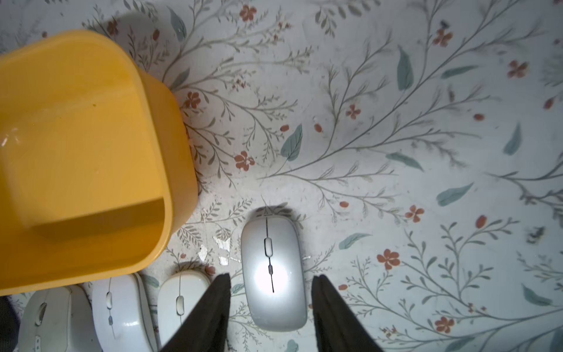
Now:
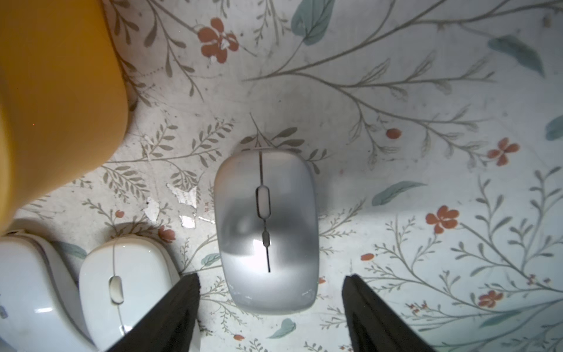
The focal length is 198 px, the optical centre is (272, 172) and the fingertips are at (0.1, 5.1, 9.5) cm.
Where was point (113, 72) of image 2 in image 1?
[194, 180]
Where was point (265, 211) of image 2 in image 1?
[269, 252]
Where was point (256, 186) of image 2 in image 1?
[264, 237]
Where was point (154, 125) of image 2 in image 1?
[209, 203]
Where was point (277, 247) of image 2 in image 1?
[278, 275]
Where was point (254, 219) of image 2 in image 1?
[263, 257]
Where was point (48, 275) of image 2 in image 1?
[138, 297]
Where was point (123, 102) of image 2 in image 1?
[195, 191]
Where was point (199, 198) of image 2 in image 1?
[231, 245]
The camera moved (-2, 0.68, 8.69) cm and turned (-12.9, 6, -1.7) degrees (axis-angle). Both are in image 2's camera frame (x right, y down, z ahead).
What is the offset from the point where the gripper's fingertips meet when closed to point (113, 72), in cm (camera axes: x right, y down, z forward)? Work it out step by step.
Same point in image 1: (194, 180)
Lens distortion: small, but non-square pixels can throw off triangulation
Estimated depth ≈ 9.4 cm
Right of the camera ≈ -7.6 cm
Down from the camera ≈ -4.5 cm
From the fingertips = (right, down, depth) - fingertips = (-7.6, -4.5, 9.4) - (0.1, 5.1, 9.5) = (-7.7, -9.6, -0.1) cm
Would the fingertips close on that exact spot? no
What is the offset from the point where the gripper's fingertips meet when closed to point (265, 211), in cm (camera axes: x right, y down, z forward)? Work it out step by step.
Same point in image 1: (269, 252)
Lens distortion: small
With the camera's turn undone = (269, 252) rotated by (12.9, -6, 1.7) degrees = (247, 204)
Shift in x = 247 - 265 = -18 px
Pixels from centre = 247 - 272 = -25 px
Depth = (focal length × move right - pixels from centre × move ahead) / shift = (198 × (-2) - (-25) × 8.69) / (-18) = (-396 - (-217.25)) / (-18) = -178.75 / (-18) = 9.9 cm
Right of the camera ≈ -0.4 cm
Down from the camera ≈ 1.8 cm
From the fingertips = (right, down, depth) - fingertips = (-0.4, 1.8, 9.9) - (0.1, 5.1, 9.5) = (-0.5, -3.3, 0.4) cm
Would the fingertips close on that exact spot? no
